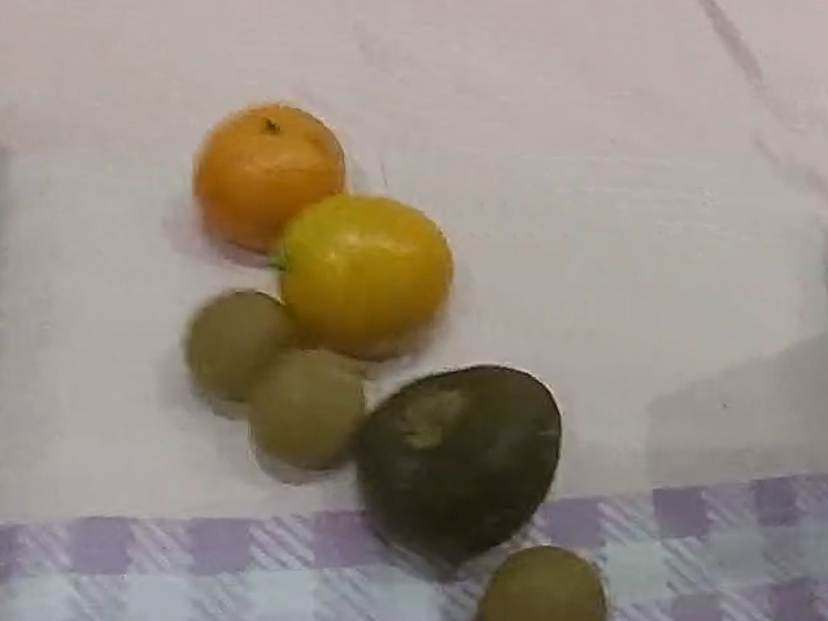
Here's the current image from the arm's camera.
Which is physically smaller: the yellow-orange fruit at (365, 276), or the brown longan?
brown longan
Imagine someone sliding the brown longan over to the yellow-orange fruit at (365, 276). Right or left, in the image?
left
In this gripper camera view, is the dark passion fruit at (462, 464) narrow enough to fit between fingers that open to 1 inch? (Y/N)
N
Looking at the frame, which way is the yellow-orange fruit at (365, 276) from the tangerine, up or down?
down
For a robot that picked up the tangerine, which way would it carry it to reach the brown longan, left or right in the frame?
right
Given the dark passion fruit at (462, 464), is the tangerine left or right of it in the image?
left
